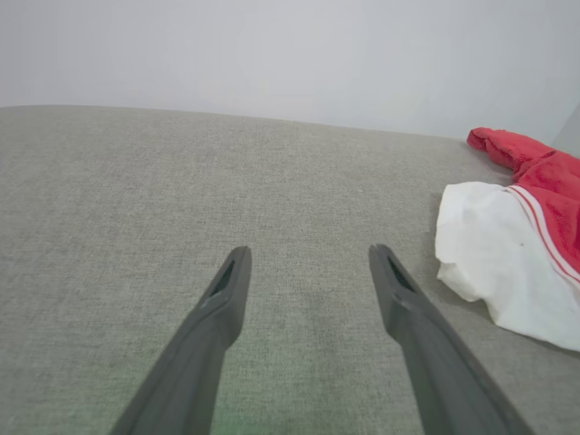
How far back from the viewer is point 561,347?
0.525ft

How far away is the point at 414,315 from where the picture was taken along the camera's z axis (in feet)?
0.242

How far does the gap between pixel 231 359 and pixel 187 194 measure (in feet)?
0.431

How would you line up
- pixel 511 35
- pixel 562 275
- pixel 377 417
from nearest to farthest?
pixel 377 417 → pixel 562 275 → pixel 511 35

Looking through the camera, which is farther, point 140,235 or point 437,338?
point 140,235

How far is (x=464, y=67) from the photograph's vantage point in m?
0.485

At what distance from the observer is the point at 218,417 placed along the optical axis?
0.425 feet

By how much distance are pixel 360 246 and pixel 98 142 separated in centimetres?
25.8

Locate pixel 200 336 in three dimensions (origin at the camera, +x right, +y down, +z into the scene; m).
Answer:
(-0.021, 0.027, 0.071)

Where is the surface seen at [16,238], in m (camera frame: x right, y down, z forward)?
(-0.169, 0.013, 0.191)

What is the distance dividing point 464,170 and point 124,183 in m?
0.319

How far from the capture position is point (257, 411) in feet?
0.434

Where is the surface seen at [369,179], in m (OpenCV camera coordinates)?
(0.072, -0.035, 0.268)

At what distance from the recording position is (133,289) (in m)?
0.170

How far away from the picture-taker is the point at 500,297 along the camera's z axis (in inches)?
6.64

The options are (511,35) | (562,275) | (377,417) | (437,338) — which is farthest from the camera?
(511,35)

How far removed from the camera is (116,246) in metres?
0.192

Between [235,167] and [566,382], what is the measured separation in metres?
0.267

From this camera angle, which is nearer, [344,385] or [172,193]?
[344,385]

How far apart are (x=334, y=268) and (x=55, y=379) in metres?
0.146

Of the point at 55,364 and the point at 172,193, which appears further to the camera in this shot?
the point at 172,193

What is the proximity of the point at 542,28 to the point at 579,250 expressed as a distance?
45.7cm

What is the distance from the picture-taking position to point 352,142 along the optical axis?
0.337 meters
